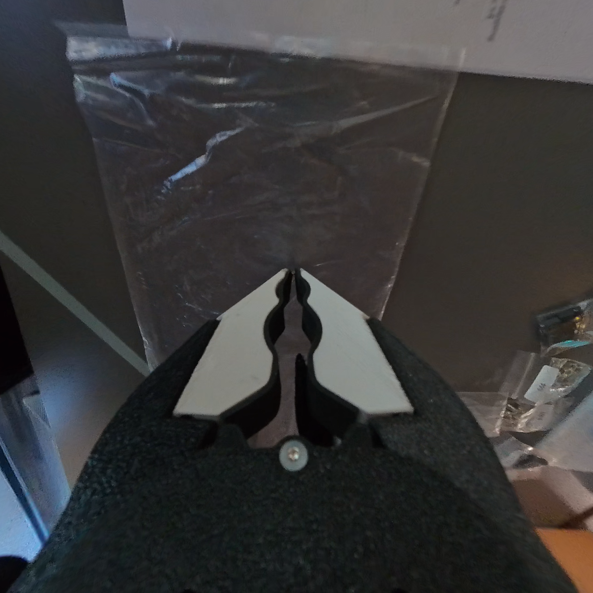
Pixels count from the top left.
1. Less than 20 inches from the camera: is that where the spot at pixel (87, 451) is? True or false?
true
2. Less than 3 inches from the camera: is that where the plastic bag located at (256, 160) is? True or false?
false
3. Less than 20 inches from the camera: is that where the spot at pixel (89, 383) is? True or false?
true
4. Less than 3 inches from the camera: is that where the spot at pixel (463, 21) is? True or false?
false
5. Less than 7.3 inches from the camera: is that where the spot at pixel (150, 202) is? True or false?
true
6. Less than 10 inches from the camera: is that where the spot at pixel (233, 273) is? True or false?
true
